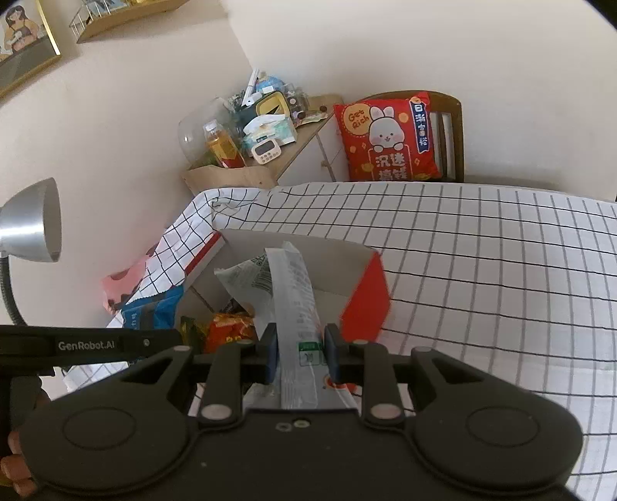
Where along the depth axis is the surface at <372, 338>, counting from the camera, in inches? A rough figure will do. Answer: 13
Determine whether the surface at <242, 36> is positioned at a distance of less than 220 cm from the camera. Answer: Yes
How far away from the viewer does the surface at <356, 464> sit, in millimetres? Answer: 42
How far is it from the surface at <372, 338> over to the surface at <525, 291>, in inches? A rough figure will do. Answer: 9
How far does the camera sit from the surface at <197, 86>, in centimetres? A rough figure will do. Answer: 81
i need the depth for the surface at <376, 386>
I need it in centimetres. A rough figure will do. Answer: 7
